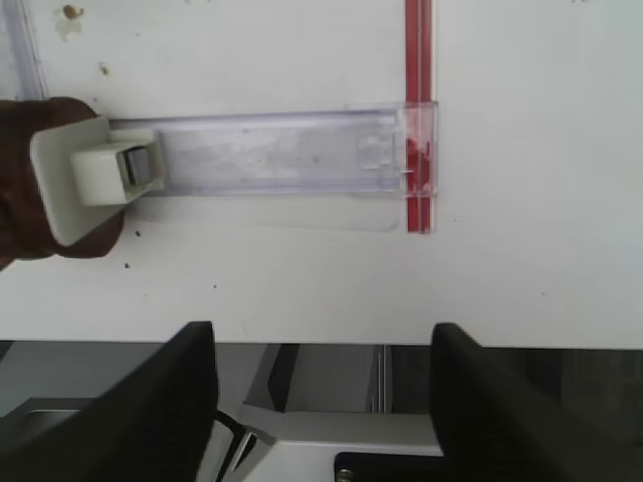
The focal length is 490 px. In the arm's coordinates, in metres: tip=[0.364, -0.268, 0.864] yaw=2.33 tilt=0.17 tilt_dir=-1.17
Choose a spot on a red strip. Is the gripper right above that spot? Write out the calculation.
Red strip: at (420, 180)
Spot straight below the gripper: (358, 227)
Offset right in the picture ≈ 0.025 m
Offset up in the picture ≈ 0.023 m
Picture right, in the arm's axes = (cos(yaw), sin(yaw)) = (cos(2.33), sin(2.33)) = (-0.688, 0.725)
Picture up, in the arm's axes = (-sin(yaw), cos(yaw)) = (-0.725, -0.688)
Move = offset right × picture right + offset up × picture up = 0.025 × (-0.688, 0.725) + 0.023 × (-0.725, -0.688) = (-0.034, 0.002) m
Target = tip + move = (0.364, -0.268) + (-0.034, 0.002) = (0.330, -0.266) m
Length of the move = √((-0.034)² + 0.002²) = 0.034 m
Lined up (within 0.02 m)? 0.034 ≥ 0.02, so no
